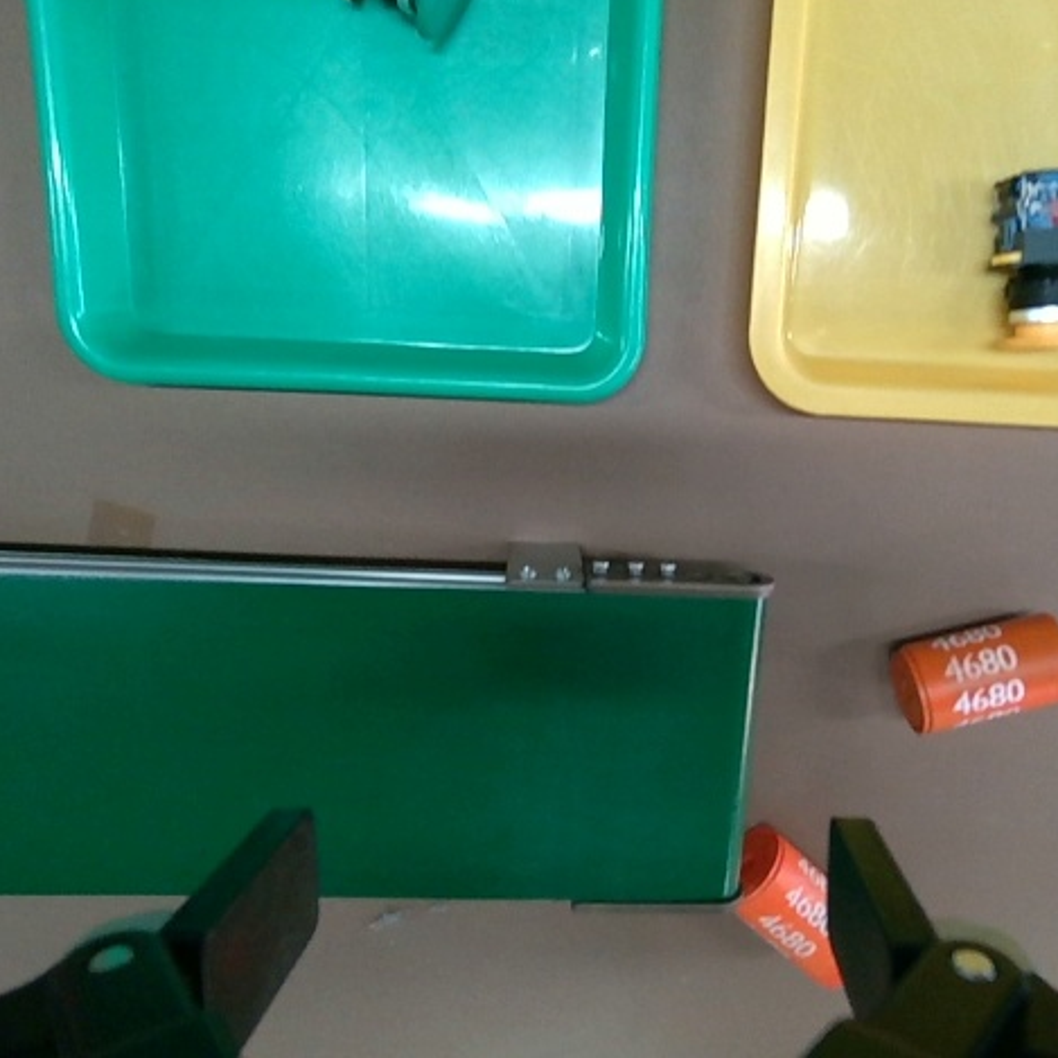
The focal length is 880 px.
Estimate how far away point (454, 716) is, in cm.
37.7
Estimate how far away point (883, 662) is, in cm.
46.2
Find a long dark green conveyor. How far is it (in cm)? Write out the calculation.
Pixel: (337, 720)
Opposite edges: (336, 895), (340, 559)
Size in pixels = √((340 - 336)² + (895 - 559)²) = 336 px
Real size ≈ 15.3 cm
Depth = focal length × real size / size in pixels = 880 × 15.3 / 336 = 40.1 cm
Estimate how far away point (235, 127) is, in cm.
38.1
